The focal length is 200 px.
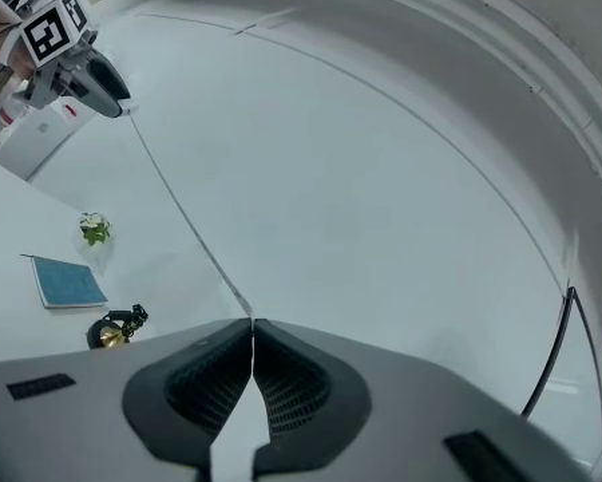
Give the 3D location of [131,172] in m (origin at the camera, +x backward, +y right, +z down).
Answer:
(-0.603, -0.666, -0.271)

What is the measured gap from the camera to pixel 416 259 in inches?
25.75

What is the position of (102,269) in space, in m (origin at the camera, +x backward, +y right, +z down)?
(-0.509, -0.691, 0.122)

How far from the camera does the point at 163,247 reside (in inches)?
22.00

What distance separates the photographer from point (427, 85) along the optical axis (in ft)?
2.92

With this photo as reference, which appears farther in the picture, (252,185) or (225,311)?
(252,185)

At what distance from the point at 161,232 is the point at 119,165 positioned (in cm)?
41.7

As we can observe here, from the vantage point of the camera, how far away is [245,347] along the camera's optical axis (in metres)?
0.10

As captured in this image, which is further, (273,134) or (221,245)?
(273,134)

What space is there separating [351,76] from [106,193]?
125.1cm

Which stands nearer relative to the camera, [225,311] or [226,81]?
[225,311]

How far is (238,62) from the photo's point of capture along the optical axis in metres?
0.80

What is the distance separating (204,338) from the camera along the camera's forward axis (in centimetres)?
8.4

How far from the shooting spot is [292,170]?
66.8cm

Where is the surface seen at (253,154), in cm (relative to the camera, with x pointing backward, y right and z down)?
(-66.8, -16.2, -30.8)

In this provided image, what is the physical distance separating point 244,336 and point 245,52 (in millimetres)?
1340

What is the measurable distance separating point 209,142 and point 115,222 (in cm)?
47.8

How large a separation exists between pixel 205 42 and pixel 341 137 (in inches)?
45.39

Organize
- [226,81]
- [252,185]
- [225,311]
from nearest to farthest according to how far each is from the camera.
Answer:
[225,311] < [252,185] < [226,81]

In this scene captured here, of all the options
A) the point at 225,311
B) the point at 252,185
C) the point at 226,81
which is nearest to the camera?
the point at 225,311

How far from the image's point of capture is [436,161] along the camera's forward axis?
29.93 inches

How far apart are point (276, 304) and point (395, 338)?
378mm

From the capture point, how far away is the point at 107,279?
1.663 feet
